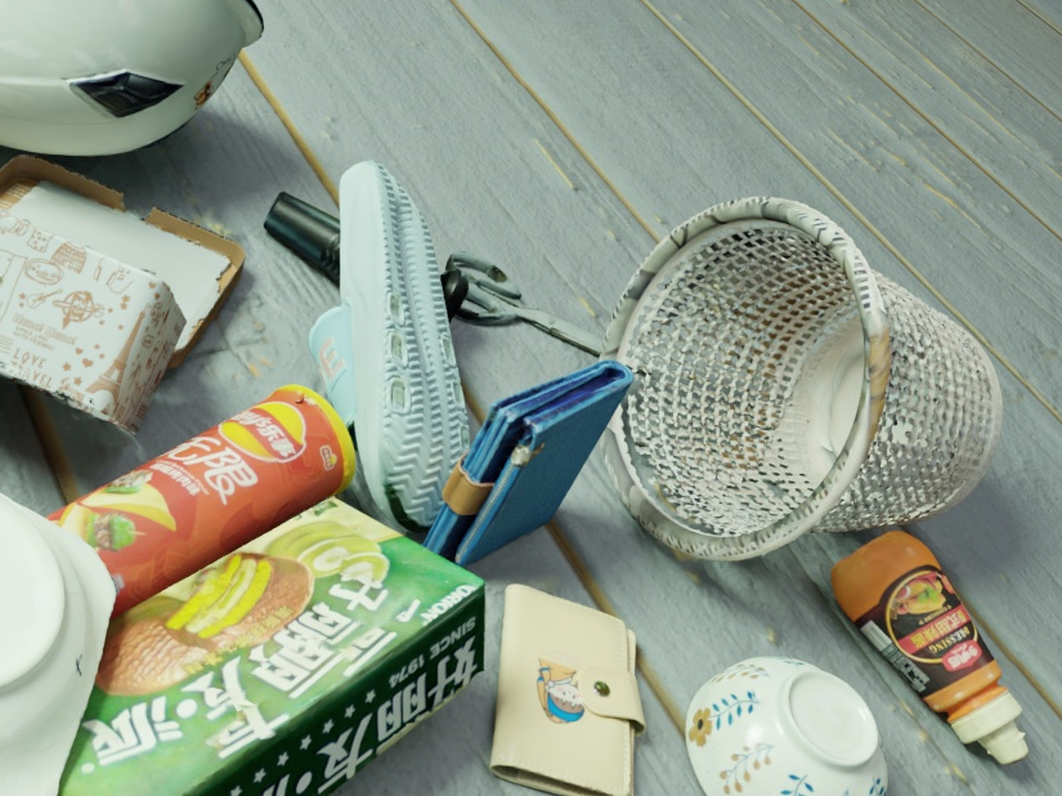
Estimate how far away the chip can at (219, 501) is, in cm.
62.9
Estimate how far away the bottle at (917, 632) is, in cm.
74.3
